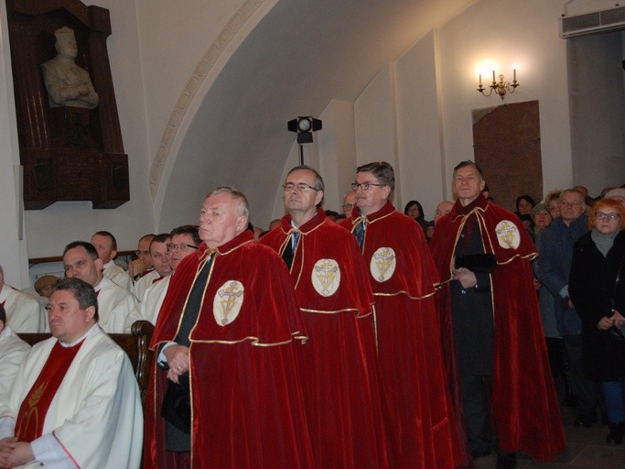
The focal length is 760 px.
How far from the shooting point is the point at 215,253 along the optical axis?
12.5 ft

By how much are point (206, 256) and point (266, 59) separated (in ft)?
21.4

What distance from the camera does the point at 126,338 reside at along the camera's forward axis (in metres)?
4.22

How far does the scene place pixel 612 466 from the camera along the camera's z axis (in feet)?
16.3

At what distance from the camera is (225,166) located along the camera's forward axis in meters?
10.8

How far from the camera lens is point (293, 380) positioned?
367cm

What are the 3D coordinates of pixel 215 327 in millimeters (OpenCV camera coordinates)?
(-456, 437, 3597)

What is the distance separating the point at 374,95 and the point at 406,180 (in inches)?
56.1

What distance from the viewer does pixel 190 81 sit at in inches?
388

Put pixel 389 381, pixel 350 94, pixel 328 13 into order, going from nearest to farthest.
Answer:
pixel 389 381 < pixel 328 13 < pixel 350 94

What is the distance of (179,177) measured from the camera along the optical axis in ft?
33.4

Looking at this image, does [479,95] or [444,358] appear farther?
[479,95]

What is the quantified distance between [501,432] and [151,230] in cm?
627

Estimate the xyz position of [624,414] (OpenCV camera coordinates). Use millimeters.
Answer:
(2240, 1291, 5453)

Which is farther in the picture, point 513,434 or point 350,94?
point 350,94

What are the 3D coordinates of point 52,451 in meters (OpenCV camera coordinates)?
(-1.24, 1.03, 3.66)

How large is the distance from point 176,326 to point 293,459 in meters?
0.86

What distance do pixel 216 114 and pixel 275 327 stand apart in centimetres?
687

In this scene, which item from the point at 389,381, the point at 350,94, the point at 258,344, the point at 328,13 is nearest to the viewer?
the point at 258,344

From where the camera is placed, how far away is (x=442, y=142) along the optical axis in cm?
1178

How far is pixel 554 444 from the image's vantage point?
5149 millimetres

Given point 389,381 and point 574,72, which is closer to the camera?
point 389,381

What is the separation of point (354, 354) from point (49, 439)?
164 cm
